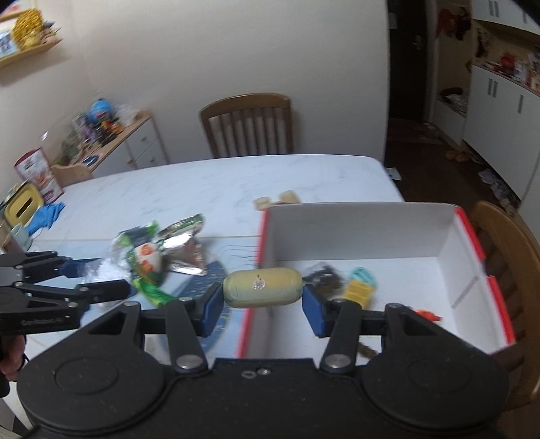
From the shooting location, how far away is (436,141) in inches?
83.10

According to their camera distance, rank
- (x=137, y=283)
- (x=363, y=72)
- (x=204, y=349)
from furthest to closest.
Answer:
(x=363, y=72), (x=137, y=283), (x=204, y=349)

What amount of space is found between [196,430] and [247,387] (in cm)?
1.6

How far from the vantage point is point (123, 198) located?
0.619 metres

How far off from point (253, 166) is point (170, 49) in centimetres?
92.1

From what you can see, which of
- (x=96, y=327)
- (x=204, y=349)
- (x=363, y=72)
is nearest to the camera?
(x=96, y=327)

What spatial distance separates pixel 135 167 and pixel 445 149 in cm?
272.5

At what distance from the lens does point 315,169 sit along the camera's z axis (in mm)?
572

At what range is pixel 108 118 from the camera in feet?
3.474

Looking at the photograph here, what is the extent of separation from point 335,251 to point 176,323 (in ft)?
1.038

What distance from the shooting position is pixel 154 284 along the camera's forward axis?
378 millimetres

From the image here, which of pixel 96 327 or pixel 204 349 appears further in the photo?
pixel 204 349

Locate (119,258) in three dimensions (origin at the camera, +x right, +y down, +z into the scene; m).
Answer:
(-0.273, 0.053, 0.412)

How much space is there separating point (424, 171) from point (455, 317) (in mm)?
1966

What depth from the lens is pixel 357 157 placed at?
0.587 m

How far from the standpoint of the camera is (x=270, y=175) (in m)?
0.578

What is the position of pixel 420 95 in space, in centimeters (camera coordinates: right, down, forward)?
(182.0, -158.8, 221.8)

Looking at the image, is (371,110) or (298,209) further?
(371,110)

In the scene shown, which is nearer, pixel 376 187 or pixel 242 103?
pixel 376 187

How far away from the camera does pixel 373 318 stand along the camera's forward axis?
0.085 meters

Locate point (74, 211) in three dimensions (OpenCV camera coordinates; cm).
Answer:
(-60.8, -5.9, 62.9)

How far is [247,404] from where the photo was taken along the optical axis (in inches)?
1.69

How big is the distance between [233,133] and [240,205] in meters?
0.845
